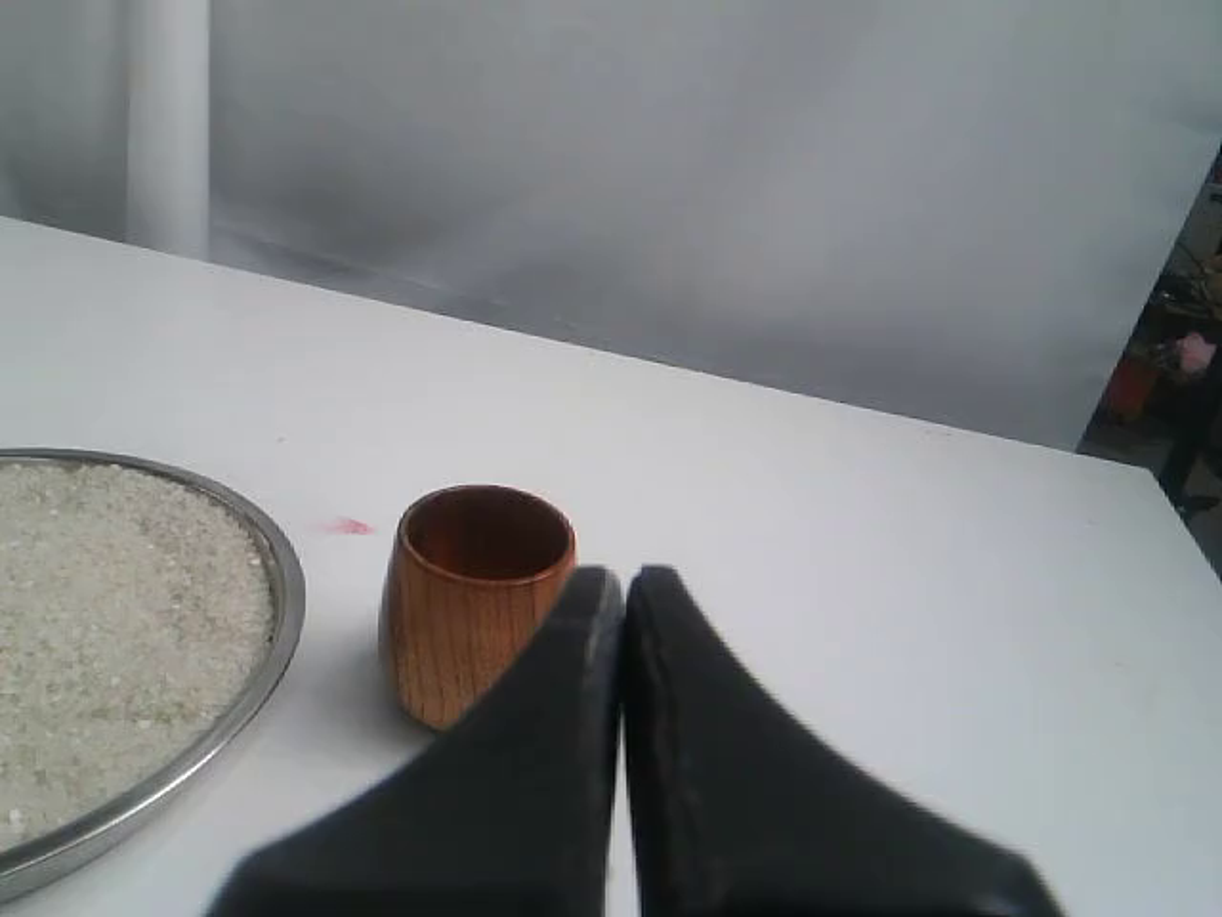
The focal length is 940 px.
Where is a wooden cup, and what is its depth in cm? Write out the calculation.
Pixel: (447, 623)
Endpoints: (396, 687), (523, 491)
Apparent span = sqrt((523 - 396)^2 + (687 - 491)^2) = 234 px
Real span ≈ 8.8 cm
Distance from the camera = focal length * real span / apparent span = 940 * 8.8 / 234 = 35.4 cm
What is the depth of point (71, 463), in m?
0.426
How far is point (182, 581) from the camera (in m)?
0.382
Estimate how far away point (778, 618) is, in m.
0.467
